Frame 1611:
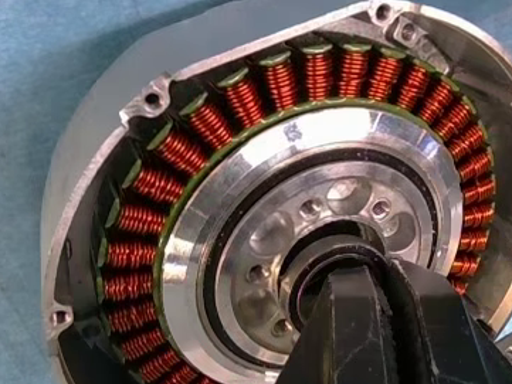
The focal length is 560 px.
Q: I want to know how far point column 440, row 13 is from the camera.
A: 88 millimetres
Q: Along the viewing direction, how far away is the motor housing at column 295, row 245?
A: 99 millimetres
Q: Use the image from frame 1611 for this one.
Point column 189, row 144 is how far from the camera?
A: 86 millimetres
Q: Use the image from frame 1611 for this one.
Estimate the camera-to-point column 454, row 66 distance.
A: 103 millimetres
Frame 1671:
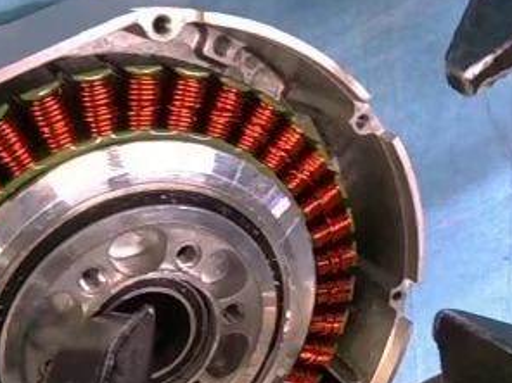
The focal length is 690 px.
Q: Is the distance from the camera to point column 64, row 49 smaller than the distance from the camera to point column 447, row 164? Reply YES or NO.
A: YES
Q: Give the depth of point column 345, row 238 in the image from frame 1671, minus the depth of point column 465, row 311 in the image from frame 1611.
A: 42 millimetres
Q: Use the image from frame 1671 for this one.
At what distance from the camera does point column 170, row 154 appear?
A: 96 millimetres
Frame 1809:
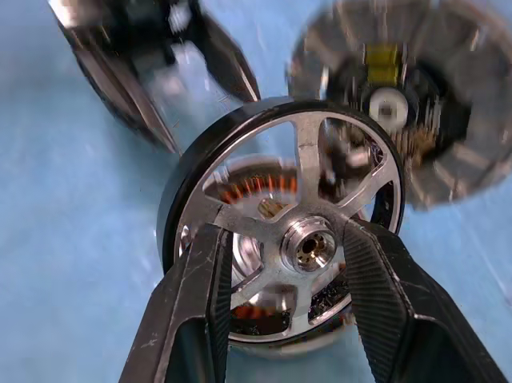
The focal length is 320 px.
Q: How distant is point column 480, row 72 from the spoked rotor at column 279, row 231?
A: 82 millimetres
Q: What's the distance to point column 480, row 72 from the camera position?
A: 100 millimetres
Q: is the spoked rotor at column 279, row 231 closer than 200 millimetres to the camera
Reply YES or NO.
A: YES
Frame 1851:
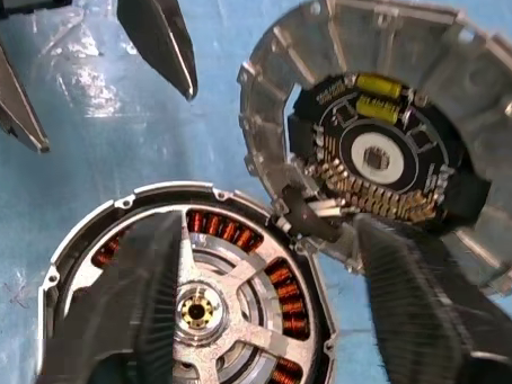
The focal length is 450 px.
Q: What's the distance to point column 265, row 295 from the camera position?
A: 148 millimetres
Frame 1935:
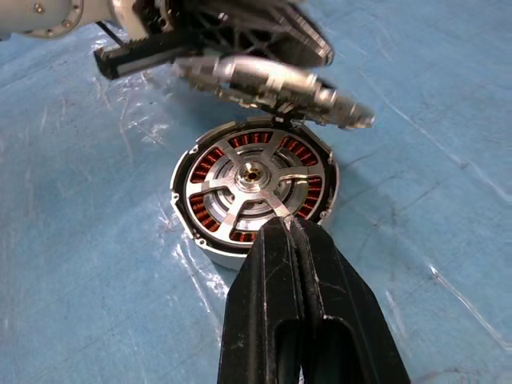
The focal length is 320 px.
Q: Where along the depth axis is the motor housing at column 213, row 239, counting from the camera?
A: 159 millimetres
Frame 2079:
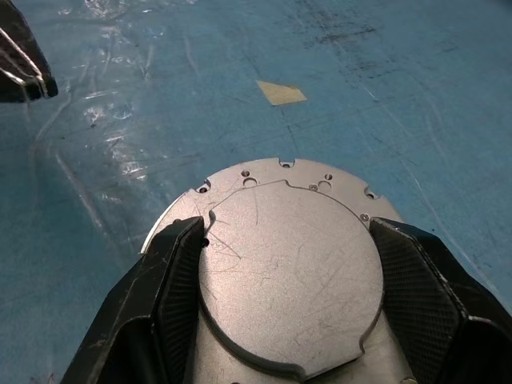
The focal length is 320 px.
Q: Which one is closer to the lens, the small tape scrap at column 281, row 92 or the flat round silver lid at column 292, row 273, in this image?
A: the flat round silver lid
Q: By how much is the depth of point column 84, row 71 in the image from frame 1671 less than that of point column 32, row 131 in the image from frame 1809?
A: 125 millimetres
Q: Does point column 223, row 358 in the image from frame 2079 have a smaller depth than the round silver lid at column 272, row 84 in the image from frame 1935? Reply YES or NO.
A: YES
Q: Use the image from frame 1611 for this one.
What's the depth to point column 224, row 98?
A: 85 millimetres
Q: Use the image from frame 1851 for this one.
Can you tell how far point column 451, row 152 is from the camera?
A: 112 millimetres
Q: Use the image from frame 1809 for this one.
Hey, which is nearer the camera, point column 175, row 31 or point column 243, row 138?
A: point column 243, row 138
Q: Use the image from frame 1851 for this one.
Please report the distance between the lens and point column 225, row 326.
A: 140 millimetres
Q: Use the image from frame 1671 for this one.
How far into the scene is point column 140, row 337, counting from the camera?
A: 92 millimetres
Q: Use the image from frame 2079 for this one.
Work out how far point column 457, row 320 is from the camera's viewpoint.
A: 60 millimetres
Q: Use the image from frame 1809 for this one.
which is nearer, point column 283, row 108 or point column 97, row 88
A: point column 283, row 108
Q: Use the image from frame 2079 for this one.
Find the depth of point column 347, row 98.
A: 204 millimetres
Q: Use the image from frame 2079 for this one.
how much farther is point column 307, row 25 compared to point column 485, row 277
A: 124 millimetres
